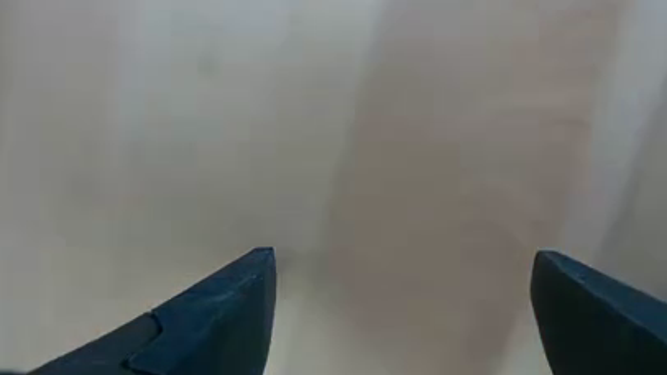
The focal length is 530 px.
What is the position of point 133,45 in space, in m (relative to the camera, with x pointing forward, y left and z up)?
(0.105, 0.039, 0.028)

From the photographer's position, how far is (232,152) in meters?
0.110

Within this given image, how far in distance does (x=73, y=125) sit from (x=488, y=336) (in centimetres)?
9.9

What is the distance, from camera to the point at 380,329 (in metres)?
0.117

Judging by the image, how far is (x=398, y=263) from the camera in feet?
0.376

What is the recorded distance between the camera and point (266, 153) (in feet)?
0.360

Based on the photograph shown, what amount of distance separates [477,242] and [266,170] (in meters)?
0.047

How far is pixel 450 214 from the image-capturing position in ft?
0.368

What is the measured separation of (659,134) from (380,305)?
70 millimetres

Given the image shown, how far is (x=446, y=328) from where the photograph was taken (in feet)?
0.385

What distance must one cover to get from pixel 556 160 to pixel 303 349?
6.8 centimetres

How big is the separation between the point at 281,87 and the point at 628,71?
7.1cm

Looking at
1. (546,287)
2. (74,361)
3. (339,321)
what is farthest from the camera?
(339,321)

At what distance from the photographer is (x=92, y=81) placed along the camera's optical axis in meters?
0.107

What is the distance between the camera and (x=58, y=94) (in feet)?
0.352

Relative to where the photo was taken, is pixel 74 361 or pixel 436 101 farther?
pixel 436 101

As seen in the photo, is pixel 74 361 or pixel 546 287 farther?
pixel 546 287

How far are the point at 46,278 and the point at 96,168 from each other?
0.087 feet

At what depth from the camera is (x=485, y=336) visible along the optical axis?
0.118 m

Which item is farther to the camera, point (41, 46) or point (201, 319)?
point (41, 46)

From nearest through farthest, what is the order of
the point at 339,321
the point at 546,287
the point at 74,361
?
the point at 74,361 → the point at 546,287 → the point at 339,321

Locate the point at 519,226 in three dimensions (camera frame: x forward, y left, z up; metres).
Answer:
(0.113, -0.040, -0.008)

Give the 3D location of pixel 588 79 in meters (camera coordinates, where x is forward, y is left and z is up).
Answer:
(0.106, -0.053, 0.022)
